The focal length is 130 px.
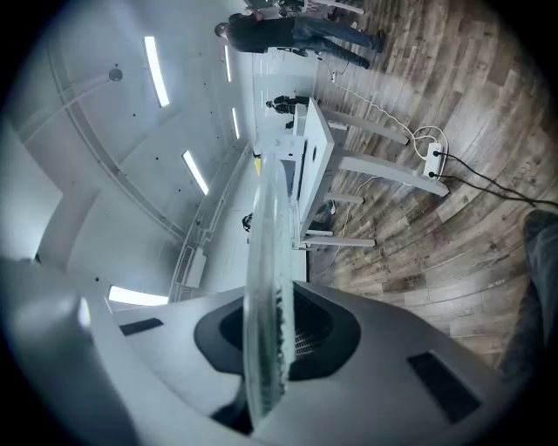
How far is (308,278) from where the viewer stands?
299.2 cm

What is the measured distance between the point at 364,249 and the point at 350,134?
1.512 meters

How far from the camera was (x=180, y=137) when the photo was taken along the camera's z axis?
2.532 m

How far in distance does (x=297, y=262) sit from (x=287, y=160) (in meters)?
2.790

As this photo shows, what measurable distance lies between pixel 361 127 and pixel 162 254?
3790 mm

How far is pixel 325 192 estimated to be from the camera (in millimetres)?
521

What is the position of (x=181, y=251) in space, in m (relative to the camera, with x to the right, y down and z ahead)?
(-2.300, 0.730, 2.562)

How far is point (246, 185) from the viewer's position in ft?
15.593

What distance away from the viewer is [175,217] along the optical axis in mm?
2870

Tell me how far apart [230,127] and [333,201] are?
16.661 feet

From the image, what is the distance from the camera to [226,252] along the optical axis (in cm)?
354.1

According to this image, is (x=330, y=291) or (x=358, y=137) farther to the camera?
(x=358, y=137)

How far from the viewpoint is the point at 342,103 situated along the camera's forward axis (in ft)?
5.199

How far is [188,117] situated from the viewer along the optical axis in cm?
254.7

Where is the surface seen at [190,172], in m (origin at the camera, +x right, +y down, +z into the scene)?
(-1.944, -1.011, 2.387)

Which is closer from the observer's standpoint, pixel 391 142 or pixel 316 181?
pixel 316 181

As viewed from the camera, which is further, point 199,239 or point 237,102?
point 237,102

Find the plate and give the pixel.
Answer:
(264, 297)
